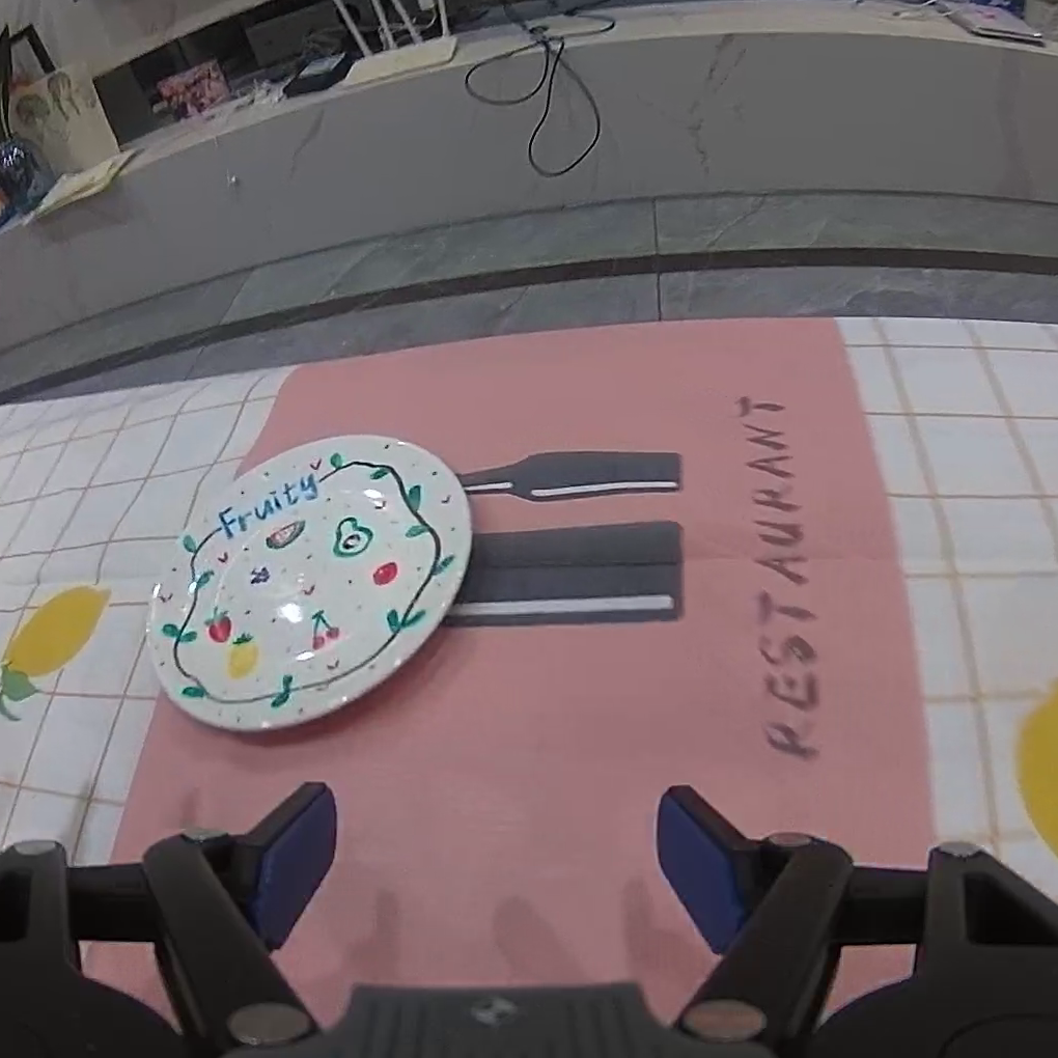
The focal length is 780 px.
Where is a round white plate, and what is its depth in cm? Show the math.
Pixel: (324, 568)
Opposite edges: (177, 703), (439, 460)
Size in pixels = sqrt((439 - 177)^2 + (703 - 460)^2) = 357 px
Actual size ≈ 14.5 cm
Distance from the camera = focal length * actual size / size in pixels = 780 * 14.5 / 357 = 31.7 cm
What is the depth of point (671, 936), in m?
0.21
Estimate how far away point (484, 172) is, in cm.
116.3
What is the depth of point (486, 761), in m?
0.26
